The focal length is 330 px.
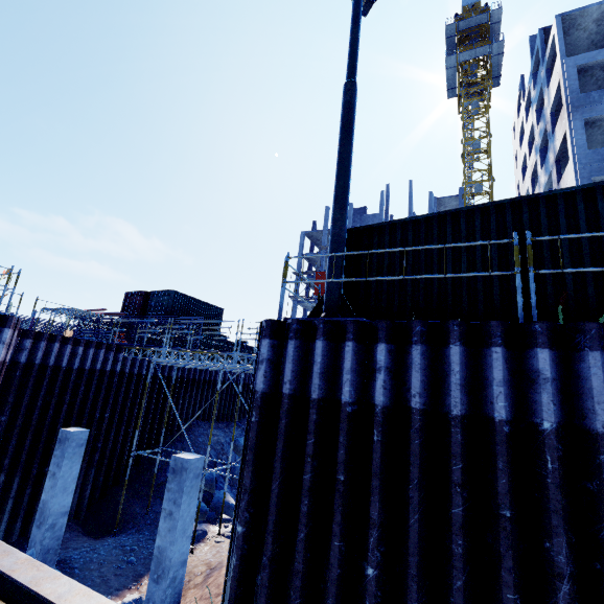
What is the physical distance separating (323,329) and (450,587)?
3.53 m

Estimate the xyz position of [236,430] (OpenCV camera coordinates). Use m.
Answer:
(-4.54, 8.98, 23.66)

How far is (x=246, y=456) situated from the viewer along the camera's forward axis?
5.46 m

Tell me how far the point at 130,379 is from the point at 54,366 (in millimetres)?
3620

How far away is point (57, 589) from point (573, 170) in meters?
26.1

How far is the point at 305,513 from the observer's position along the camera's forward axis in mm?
4767

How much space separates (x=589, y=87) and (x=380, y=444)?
3010cm

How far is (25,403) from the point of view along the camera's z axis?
13064 millimetres

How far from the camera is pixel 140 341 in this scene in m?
26.0

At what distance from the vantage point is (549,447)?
381 centimetres

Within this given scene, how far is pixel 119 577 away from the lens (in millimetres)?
11119

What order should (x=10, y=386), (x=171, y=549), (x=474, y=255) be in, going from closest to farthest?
(x=474, y=255) < (x=171, y=549) < (x=10, y=386)

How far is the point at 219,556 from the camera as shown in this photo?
1156cm

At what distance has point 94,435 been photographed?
15.6m

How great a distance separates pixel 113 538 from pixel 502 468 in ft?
51.8

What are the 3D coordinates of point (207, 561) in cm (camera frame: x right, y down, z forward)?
(-314, 867, 1134)

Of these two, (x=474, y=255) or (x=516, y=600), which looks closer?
(x=516, y=600)

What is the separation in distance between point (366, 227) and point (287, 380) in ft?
13.2

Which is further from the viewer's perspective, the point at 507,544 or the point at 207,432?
the point at 207,432

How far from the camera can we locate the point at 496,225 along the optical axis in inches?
238

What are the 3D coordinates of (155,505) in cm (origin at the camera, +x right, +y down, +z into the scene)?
(-680, 945, 1582)

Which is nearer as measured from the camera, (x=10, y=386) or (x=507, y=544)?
(x=507, y=544)

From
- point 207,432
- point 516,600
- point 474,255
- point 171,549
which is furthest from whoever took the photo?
point 207,432
